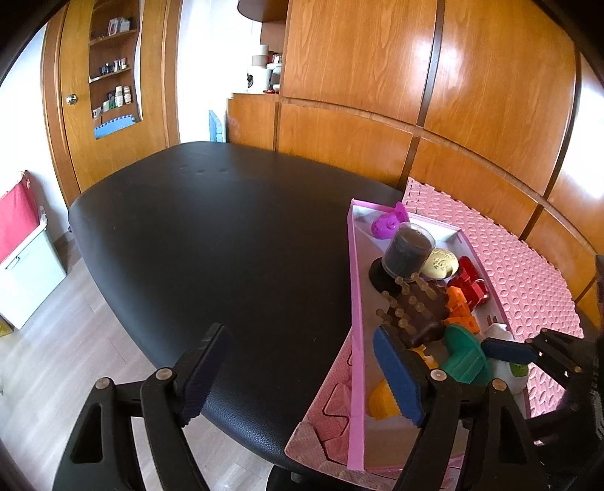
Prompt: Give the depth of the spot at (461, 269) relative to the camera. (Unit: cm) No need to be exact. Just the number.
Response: 25

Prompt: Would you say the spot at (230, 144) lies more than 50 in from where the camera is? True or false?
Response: False.

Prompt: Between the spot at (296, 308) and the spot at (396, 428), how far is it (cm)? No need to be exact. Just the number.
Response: 15

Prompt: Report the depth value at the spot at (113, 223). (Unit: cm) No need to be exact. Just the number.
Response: 34

